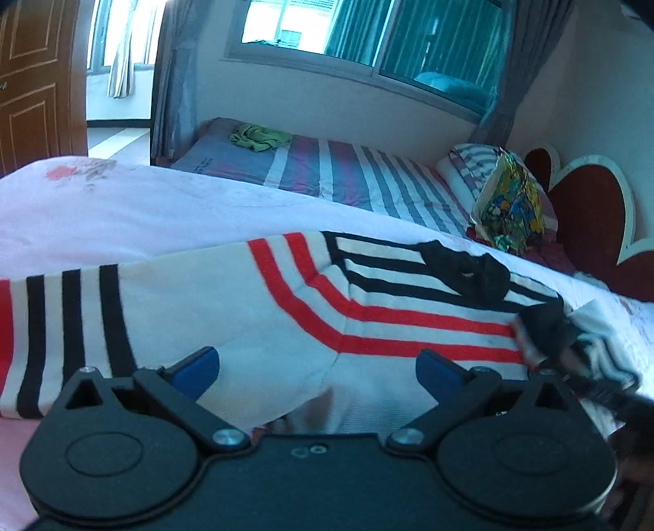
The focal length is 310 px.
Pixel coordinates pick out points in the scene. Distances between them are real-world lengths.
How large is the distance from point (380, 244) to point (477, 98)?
1926mm

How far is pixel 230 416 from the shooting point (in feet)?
0.513

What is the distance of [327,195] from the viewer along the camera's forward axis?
3.281ft

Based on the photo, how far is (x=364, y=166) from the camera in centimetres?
134.0

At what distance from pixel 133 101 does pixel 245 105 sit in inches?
79.80

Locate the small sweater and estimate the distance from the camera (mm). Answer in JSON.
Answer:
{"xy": [229, 310], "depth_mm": 217}

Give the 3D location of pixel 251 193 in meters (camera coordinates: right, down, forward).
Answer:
(-0.089, -0.109, 0.378)

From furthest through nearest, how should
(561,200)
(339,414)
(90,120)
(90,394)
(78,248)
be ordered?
(90,120), (561,200), (78,248), (339,414), (90,394)

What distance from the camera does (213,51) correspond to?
1.177 metres

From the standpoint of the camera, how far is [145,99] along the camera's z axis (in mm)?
2352

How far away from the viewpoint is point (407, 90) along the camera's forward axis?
4.656 feet

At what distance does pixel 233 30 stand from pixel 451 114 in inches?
51.81

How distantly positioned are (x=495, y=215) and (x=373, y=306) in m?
1.231

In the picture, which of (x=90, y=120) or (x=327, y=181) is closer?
(x=327, y=181)

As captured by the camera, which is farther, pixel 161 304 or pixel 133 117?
pixel 133 117

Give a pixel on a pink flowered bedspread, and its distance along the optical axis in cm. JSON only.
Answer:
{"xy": [122, 204], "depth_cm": 28.9}

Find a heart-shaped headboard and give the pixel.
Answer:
[589,213]

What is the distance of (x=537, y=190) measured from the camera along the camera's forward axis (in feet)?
3.694

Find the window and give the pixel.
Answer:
(368, 36)

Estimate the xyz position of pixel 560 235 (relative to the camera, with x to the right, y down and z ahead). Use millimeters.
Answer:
(1331, -233, 1274)

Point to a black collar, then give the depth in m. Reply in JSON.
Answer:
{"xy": [469, 273], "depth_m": 0.348}

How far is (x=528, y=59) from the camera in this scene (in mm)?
1126
